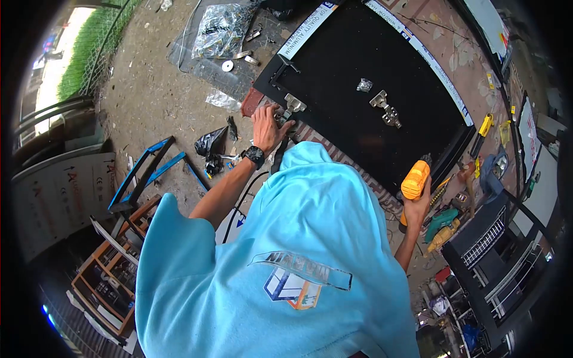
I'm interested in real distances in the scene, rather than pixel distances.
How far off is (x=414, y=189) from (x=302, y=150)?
290mm

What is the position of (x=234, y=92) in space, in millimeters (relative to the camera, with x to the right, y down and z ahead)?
(-168, -240, 470)

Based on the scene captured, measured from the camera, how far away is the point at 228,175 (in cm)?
40.1

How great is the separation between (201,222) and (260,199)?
5.18 inches

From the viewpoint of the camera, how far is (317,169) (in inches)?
14.56

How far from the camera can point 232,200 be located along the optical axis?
384 mm

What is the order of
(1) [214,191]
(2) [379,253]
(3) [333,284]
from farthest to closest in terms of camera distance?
(1) [214,191] > (2) [379,253] > (3) [333,284]

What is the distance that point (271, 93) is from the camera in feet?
1.472

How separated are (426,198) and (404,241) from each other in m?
0.117

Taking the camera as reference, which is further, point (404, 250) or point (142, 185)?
point (142, 185)

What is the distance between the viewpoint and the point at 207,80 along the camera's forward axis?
1.478 feet

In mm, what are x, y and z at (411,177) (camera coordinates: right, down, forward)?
(264, 3, 343)

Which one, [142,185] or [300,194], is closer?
[300,194]

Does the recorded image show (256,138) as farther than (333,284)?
Yes

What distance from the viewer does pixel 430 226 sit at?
1.979 ft

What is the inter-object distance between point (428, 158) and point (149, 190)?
2062 millimetres

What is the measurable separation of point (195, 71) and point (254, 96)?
0.707 ft

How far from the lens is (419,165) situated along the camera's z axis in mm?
366

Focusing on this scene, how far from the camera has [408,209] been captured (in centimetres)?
36.8

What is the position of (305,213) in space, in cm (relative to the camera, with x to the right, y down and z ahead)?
(2.1, 5.8, 28.4)

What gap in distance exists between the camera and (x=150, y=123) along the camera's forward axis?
1237 mm

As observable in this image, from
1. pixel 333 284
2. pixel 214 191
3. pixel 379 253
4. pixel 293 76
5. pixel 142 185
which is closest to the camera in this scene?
pixel 333 284

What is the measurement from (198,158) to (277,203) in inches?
49.22
